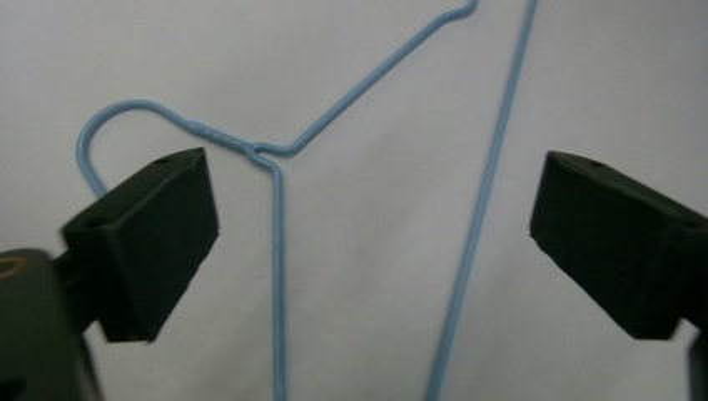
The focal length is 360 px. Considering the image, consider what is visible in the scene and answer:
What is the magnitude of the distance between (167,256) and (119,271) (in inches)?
0.49

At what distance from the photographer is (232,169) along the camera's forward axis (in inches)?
6.90

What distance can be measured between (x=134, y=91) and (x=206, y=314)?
0.401ft

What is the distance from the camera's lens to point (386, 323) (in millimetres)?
155

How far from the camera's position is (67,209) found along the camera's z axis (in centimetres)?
16.4

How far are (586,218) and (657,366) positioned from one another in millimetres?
133

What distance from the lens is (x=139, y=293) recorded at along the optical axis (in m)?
0.07

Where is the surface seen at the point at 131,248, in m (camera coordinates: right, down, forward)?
(-0.040, 0.009, 0.064)

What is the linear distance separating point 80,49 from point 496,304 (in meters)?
0.25

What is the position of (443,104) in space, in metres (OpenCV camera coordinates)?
(0.049, -0.051, 0.194)

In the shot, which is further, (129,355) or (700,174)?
(700,174)

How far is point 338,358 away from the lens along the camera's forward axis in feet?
0.49

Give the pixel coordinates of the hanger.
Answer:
[276, 243]

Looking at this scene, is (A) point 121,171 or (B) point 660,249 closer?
(B) point 660,249

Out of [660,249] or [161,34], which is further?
[161,34]

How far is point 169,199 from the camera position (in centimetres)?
7.6

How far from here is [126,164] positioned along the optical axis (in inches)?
6.80

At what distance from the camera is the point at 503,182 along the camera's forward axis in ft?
0.59
